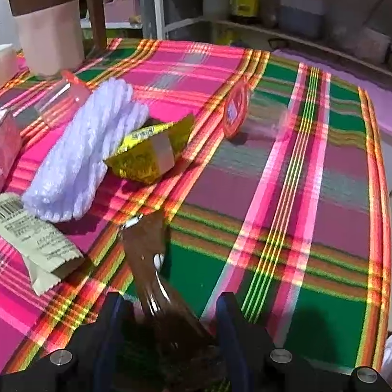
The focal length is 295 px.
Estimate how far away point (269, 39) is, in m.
0.925
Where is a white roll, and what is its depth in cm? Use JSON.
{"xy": [84, 150], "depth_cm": 14.5}
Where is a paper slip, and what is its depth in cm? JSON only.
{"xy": [34, 237], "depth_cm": 13.5}
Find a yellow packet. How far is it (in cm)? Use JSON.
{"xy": [149, 150], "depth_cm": 15.3}
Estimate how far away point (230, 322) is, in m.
0.096
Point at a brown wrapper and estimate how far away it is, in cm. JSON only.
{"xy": [165, 289], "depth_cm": 12.0}
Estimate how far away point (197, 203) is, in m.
0.167
